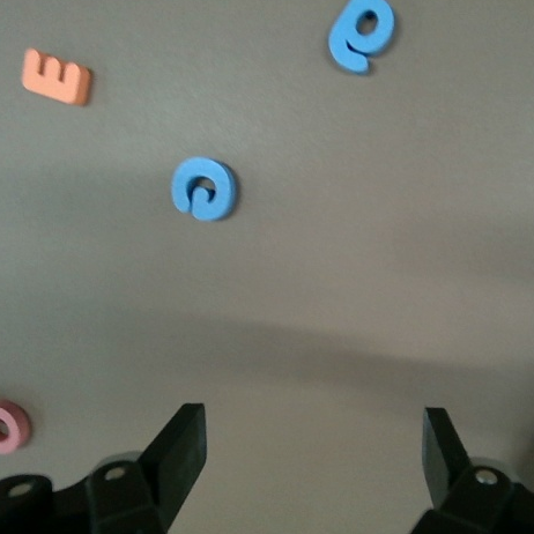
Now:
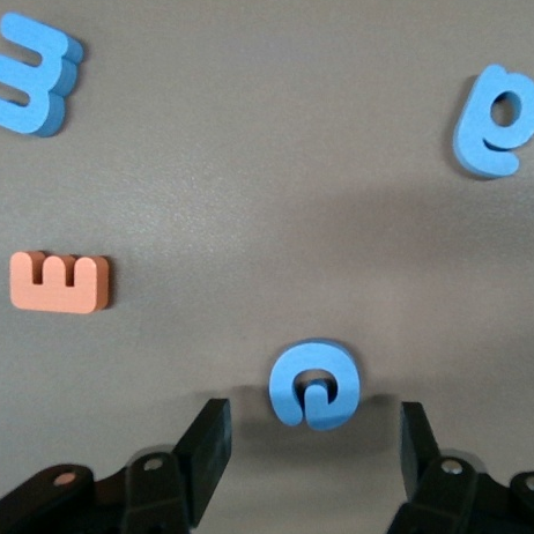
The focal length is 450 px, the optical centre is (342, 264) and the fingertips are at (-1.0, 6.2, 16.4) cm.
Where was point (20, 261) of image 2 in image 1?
[31, 55]
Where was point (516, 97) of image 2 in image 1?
[375, 15]
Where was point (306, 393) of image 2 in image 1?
[195, 192]
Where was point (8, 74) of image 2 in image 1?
out of view
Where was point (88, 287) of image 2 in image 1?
[72, 85]
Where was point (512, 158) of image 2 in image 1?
[364, 60]
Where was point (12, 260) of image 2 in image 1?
[26, 52]
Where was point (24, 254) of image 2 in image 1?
[35, 51]
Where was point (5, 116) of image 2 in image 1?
out of view
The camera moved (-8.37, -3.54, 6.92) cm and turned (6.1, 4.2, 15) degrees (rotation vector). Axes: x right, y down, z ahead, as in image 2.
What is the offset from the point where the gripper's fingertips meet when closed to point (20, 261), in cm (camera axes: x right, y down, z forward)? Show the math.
In image 1: (31, 55)
Lens distortion: small
With the camera's turn undone = (31, 55) rotated by (-6.1, -4.2, -15) degrees = (-48, 192)
Parallax in y = 192 - 261 = -69 px
Pixels from centre = 192 - 264 = -72 px
Depth = (focal length * move down - pixels from centre * move ahead) / parallax = (450 * (-3.54) - (-72) * 6.92) / (-69) = (-1593 - (-498.24)) / (-69) = -1094.76 / (-69) = 15.9 cm
Right of the camera: about -11.6 cm
Down from the camera: about -0.1 cm
Offset = (right, down, depth) - fingertips = (-11.6, -0.1, 15.9) - (-1.0, 6.2, 16.4) = (-10.6, -6.3, -0.5) cm
Between the fingers? no
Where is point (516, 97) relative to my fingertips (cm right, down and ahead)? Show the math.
In image 1: (375, 15)
Lens distortion: small
With the camera's turn undone = (375, 15) rotated by (-6.1, -4.2, -15) degrees = (285, 77)
Parallax in x = 285 - 516 = -231 px
Pixels from centre = 285 - 342 = -57 px
Depth = (focal length * move right - pixels from centre * move ahead) / parallax = (450 * (-8.37) - (-57) * 6.92) / (-231) = (-3766.5 - (-394.44)) / (-231) = -3372.06 / (-231) = 14.6 cm
Right of the camera = (x - centre x) * depth / focal length = (516 - 342) * 14.6 / 450 = 5.6 cm
Down from the camera = (y - centre y) * depth / focal length = (97 - 264) * 14.6 / 450 = -5.4 cm
Offset = (right, down, depth) - fingertips = (5.6, -5.4, 14.6) - (-1.0, 6.2, 16.4) = (6.6, -11.6, -1.8) cm
Between the fingers? no
